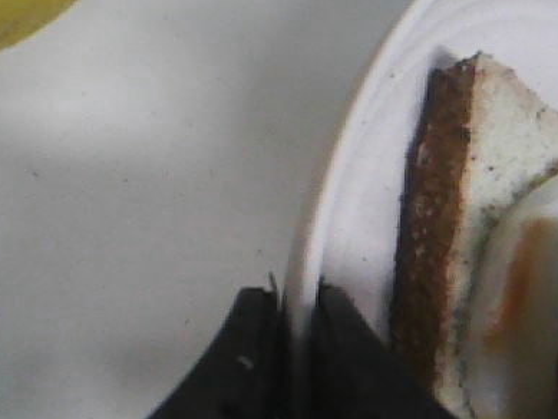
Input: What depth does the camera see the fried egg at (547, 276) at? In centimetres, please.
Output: Approx. 15.5 centimetres
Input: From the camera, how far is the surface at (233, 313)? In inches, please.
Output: Approx. 4.4 inches
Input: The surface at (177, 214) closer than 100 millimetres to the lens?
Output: No
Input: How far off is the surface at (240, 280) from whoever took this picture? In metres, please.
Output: Approx. 0.214 metres
